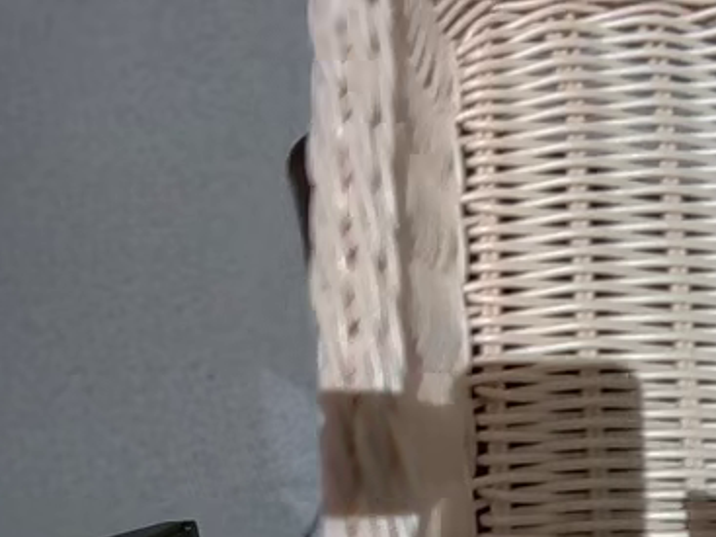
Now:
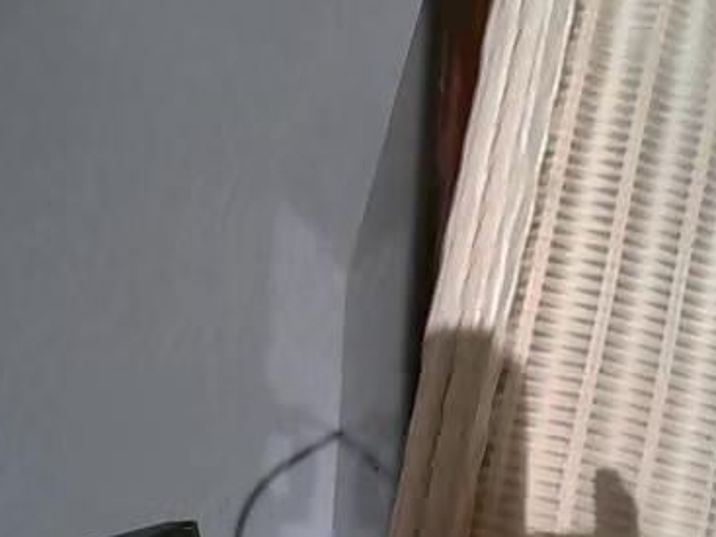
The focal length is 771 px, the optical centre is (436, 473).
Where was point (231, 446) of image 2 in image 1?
out of view
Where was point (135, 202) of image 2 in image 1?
[122, 396]
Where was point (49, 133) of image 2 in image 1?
[27, 352]
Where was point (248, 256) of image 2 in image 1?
[245, 422]
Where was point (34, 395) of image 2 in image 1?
out of view
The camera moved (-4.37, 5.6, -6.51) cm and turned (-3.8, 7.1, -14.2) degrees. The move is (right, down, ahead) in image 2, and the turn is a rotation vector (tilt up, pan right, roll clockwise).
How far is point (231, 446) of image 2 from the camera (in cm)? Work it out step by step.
In image 1: out of view, so can't triangulate
Estimated depth ≈ 61.0 cm
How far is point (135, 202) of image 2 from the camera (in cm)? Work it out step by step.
In image 1: (122, 396)
Lens distortion: small
With the camera's turn undone = (122, 396) rotated by (3.8, -7.1, 14.2) degrees = (38, 245)
Disparity in x = 38 - 135 = -97 px
Pixels from centre = 38 - 436 = -398 px
Depth = (focal length × move right - pixels from centre × move ahead) / disparity = (771 × (-4.37) - (-398) × (-6.51)) / (-97) = (-3369.27 - 2590.98) / (-97) = -5960.25 / (-97) = 61.4 cm
